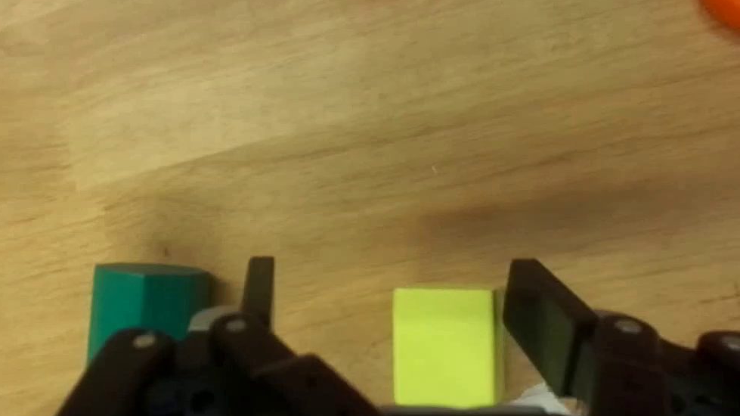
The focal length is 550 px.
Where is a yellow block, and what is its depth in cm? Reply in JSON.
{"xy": [446, 317], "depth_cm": 15.7}
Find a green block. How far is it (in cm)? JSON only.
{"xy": [150, 296], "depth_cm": 17.6}
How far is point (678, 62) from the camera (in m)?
0.171
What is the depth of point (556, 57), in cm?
18.0
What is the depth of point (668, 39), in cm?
17.2
